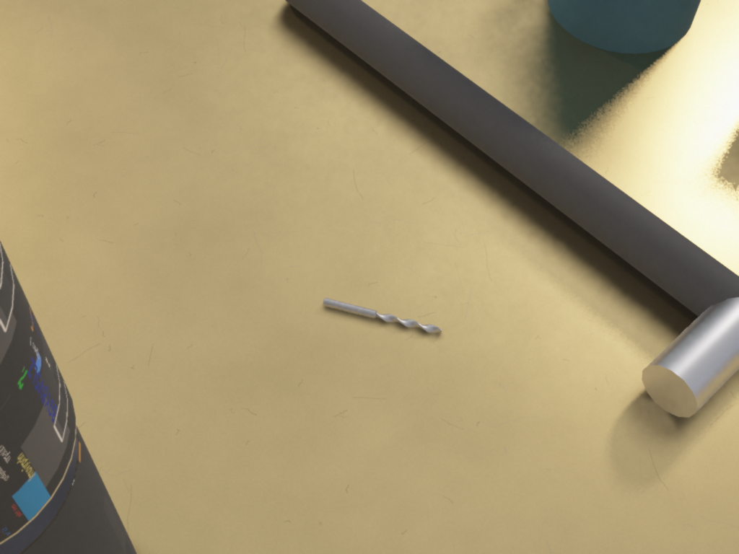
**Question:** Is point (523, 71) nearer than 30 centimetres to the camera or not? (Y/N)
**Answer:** N

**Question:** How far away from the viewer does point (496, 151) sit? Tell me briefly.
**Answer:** Looks like 47.4 centimetres.

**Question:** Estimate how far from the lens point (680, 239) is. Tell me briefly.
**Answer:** 43.4 centimetres, roughly.

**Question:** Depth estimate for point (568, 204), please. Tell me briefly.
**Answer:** 45.6 centimetres from the camera.

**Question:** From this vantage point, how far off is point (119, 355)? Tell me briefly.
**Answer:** Its depth is about 42.0 centimetres.

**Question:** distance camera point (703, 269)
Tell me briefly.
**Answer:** Around 42.5 centimetres.

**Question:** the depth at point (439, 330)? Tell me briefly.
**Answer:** Roughly 42.9 centimetres from the viewpoint.

